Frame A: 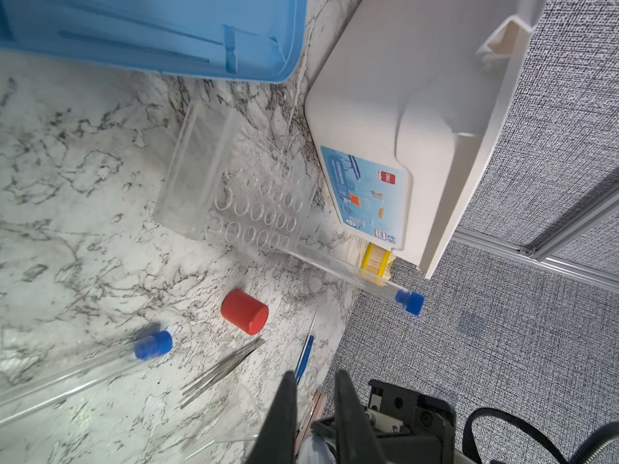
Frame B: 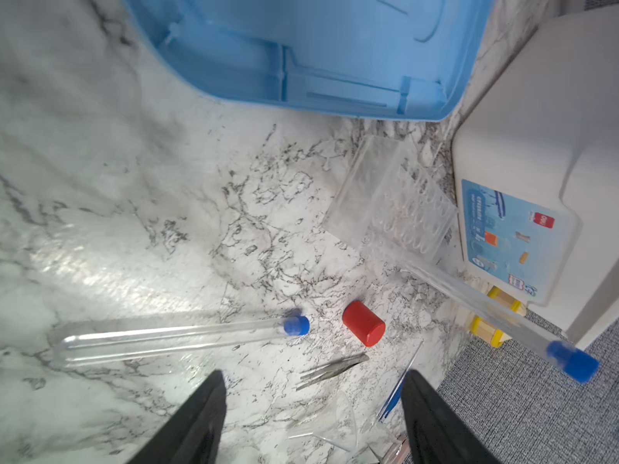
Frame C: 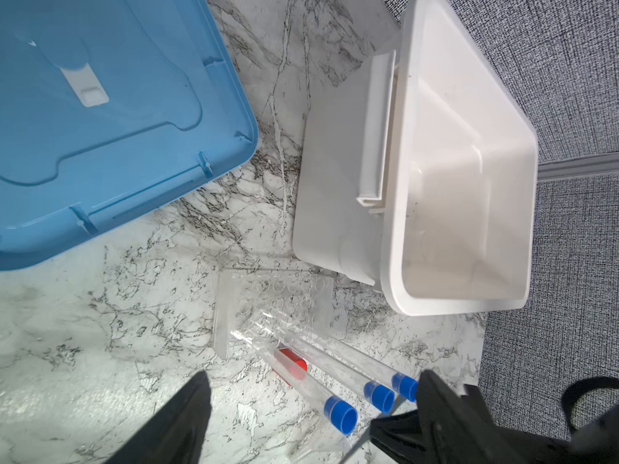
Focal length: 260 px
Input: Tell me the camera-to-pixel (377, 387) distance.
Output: 19.2 cm
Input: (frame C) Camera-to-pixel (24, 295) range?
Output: 19.1 cm
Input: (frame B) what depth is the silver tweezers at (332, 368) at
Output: 30.2 cm
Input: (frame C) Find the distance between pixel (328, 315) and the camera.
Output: 36.3 cm
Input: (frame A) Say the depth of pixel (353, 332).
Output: 89.1 cm
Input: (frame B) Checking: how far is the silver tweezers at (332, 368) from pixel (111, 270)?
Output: 25.1 cm
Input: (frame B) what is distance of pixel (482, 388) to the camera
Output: 74.1 cm
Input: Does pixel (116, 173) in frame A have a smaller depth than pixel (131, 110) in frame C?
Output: yes
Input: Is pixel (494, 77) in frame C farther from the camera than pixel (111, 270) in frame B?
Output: yes
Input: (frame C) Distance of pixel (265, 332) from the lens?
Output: 30.2 cm
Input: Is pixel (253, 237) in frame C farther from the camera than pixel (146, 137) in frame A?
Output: yes
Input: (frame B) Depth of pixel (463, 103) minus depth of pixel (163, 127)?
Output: 14.0 cm
